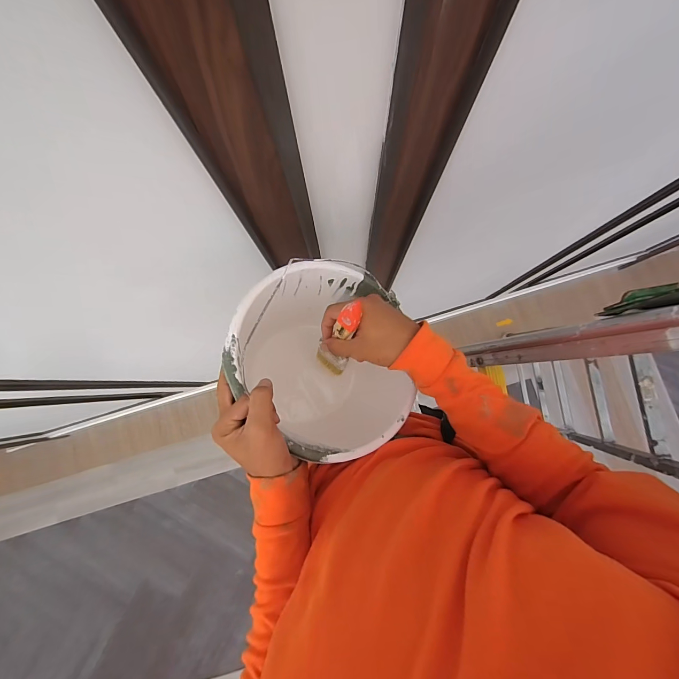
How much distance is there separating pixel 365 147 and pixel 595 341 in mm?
333

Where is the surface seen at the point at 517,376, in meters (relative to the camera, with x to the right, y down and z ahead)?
(1.204, 0.252, 2.306)

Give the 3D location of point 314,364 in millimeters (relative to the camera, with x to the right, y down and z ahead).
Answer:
(-42, 42, 560)

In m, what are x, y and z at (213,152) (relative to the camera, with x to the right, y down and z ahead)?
(-0.128, -0.190, 0.346)

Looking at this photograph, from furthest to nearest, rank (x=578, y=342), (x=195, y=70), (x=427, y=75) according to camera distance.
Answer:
1. (x=578, y=342)
2. (x=427, y=75)
3. (x=195, y=70)

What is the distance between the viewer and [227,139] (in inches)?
13.18

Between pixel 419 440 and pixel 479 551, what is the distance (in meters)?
0.209

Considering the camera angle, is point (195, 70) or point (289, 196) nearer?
point (195, 70)

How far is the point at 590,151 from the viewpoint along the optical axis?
1.043 meters

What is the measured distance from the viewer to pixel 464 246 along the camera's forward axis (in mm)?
1638

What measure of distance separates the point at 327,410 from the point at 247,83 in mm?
443

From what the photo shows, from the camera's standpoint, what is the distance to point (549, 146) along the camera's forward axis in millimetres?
1116

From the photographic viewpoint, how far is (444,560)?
0.722 feet

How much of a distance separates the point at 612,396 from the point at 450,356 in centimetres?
98.1

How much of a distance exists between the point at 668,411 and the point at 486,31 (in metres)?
0.879

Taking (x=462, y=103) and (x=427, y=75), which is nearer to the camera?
(x=427, y=75)

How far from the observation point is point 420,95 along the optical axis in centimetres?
35.2

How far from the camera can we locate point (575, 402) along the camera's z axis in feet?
4.489

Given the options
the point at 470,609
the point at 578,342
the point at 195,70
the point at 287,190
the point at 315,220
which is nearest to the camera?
the point at 470,609

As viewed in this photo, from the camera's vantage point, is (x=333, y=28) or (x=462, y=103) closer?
(x=333, y=28)

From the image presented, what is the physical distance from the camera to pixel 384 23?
26.7 centimetres

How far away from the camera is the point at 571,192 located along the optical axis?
114.0cm

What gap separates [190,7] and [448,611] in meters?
0.397
